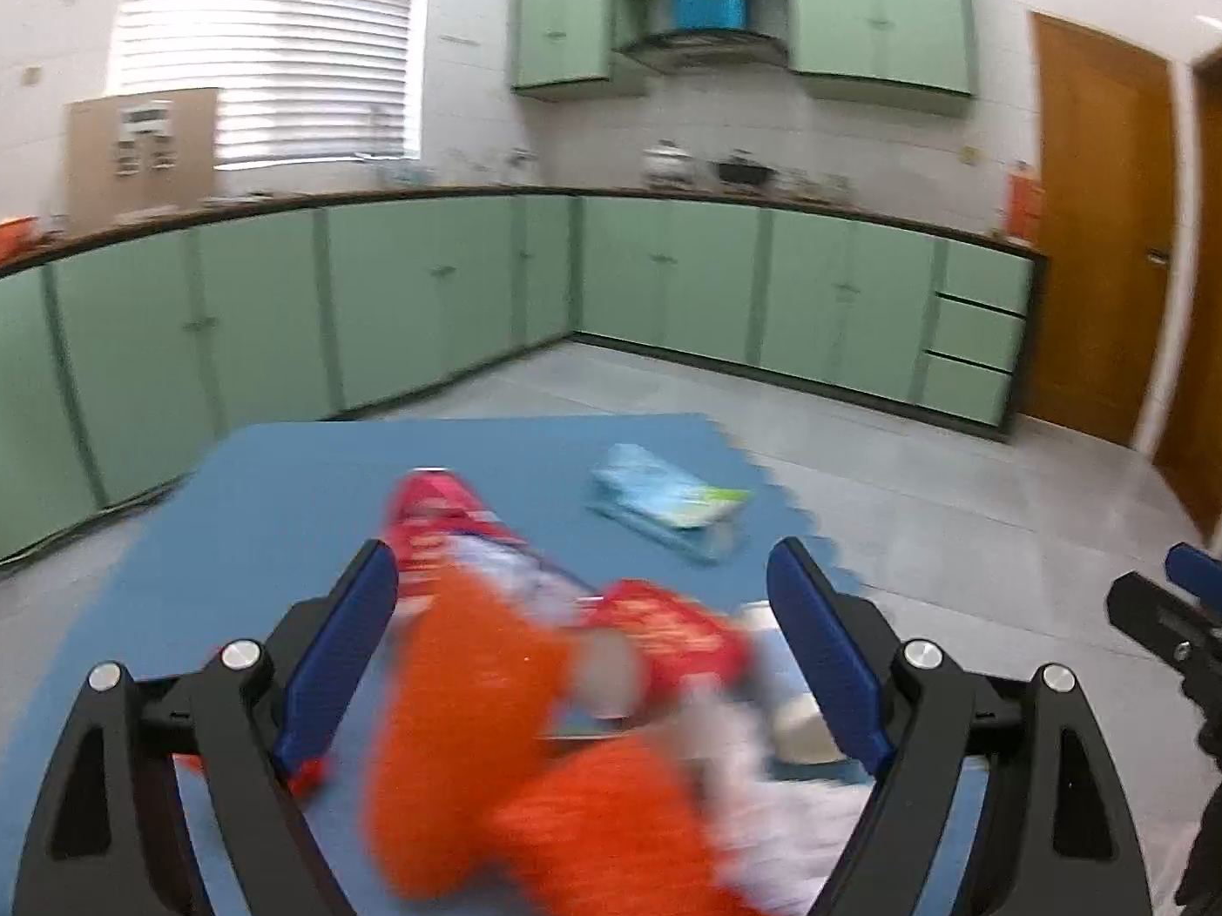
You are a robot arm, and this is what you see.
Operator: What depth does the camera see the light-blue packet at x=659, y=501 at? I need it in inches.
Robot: I'd say 15.6 in.
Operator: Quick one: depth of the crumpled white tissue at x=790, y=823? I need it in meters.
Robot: The camera is 0.142 m from the crumpled white tissue at x=790, y=823.
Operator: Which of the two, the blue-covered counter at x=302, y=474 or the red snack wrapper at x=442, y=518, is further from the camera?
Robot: It would be the blue-covered counter.
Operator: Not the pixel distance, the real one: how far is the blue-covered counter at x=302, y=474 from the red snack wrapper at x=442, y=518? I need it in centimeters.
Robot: Looks like 20.0 cm.
